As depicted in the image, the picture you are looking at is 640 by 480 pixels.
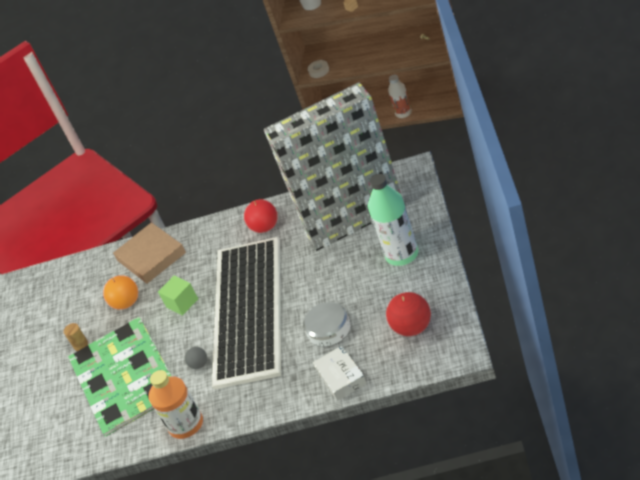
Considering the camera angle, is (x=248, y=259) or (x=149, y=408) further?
(x=248, y=259)

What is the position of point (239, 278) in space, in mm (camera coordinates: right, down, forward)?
(-160, 77, 2368)

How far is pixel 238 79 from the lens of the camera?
434.4cm

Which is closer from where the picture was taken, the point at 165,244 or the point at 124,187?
the point at 165,244

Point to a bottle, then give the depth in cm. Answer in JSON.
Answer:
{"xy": [175, 405], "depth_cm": 207.9}

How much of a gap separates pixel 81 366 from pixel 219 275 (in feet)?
1.066

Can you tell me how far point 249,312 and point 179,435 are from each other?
290mm

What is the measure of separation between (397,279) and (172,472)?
3.828 ft

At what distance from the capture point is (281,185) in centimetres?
385.7

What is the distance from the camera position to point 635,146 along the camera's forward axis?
11.606 feet

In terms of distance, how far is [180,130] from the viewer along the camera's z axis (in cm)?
422.0

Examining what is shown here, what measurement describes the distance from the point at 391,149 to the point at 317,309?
167.9 cm

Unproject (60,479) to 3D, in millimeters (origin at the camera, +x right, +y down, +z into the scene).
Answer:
(-470, 434, 2152)

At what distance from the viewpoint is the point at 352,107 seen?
2208mm

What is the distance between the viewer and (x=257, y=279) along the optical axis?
7.715ft

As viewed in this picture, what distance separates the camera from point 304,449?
3088mm

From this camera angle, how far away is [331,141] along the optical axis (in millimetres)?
2236

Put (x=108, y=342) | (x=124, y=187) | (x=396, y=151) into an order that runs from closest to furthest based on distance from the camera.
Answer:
(x=108, y=342)
(x=124, y=187)
(x=396, y=151)
